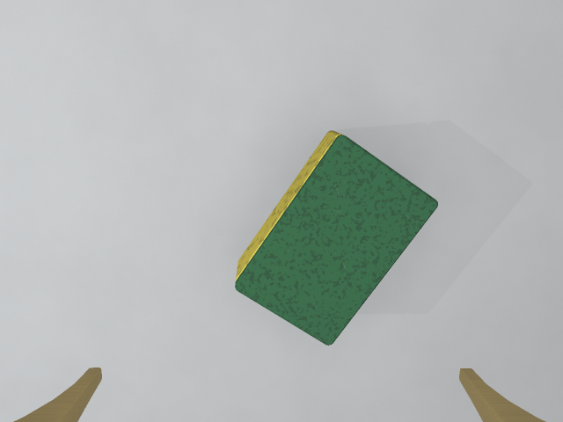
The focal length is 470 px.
If I'm looking through this camera, how far away is the sponge at (x=332, y=238)? Answer in a sentence.
The picture puts the sponge at (x=332, y=238) at a depth of 220mm.
If I'm looking through this camera, how far away is pixel (x=551, y=393)? Answer in a sentence.
The picture puts pixel (x=551, y=393) at a depth of 288mm.
If I'm looking through this camera, how far away is pixel (x=254, y=168)? Answer in a sentence.
The picture puts pixel (x=254, y=168) at a depth of 247mm.
If I'm looking through this camera, how far away is pixel (x=265, y=52)? Answer in a sentence.
The picture puts pixel (x=265, y=52) at a depth of 233mm.
to point at pixel (x=265, y=52) how must the gripper move in left right and up down
Answer in a sentence.
The in-plane displacement between the gripper axis and pixel (x=265, y=52) amounts to 8mm left and 89mm up.
Move the end effector until it points at the sponge at (x=332, y=238) — how far in each direction, sideways and vertical? Answer in a sentence.
To line the gripper up with the sponge at (x=332, y=238), it should move 24mm right and 3mm up.
Does the direction the gripper faces take it within 20mm of pixel (x=254, y=168)?
nope
Shift needed to aim at pixel (x=551, y=393), excluding any forward motion? Answer in a sentence.
The planar move that aligns the end effector with pixel (x=551, y=393) is 166mm right and 111mm down.
